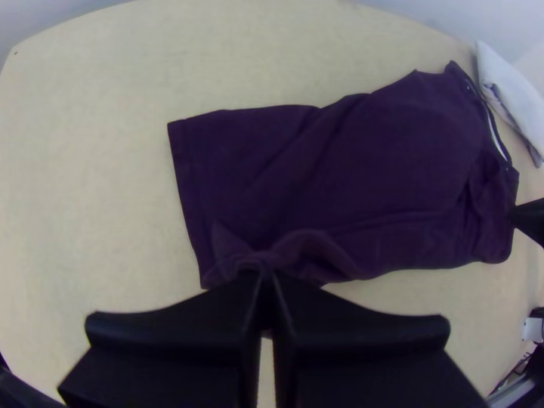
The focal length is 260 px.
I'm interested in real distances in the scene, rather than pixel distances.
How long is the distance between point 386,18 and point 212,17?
31.3 cm

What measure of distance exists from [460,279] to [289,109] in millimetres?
312

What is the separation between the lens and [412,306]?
0.838 ft

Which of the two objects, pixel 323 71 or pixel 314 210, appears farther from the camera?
pixel 323 71

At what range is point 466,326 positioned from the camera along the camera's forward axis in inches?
10.58

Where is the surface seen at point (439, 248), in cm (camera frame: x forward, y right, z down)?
(25.1, 19.1, 5.0)

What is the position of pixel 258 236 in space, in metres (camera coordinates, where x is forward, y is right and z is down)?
(0.222, -0.012, 0.027)

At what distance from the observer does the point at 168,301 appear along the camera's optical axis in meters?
0.208

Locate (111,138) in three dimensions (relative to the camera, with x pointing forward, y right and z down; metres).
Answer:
(0.224, -0.163, -0.068)

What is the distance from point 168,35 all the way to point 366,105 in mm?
255

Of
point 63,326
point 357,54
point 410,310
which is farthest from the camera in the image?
point 357,54

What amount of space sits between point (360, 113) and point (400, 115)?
0.180 feet

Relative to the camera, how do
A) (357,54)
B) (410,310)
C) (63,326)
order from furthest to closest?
(357,54) > (410,310) > (63,326)

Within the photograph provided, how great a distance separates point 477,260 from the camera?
280 millimetres

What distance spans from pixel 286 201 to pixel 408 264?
0.148 m

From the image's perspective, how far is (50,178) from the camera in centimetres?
20.2

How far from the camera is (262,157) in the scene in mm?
234

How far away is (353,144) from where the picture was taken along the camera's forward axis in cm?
25.0

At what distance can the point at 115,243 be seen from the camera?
208 millimetres

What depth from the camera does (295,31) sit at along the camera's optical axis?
297mm

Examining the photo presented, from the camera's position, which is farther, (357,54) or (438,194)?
(357,54)

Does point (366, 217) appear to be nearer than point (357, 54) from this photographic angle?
Yes

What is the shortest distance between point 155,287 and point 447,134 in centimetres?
37.2
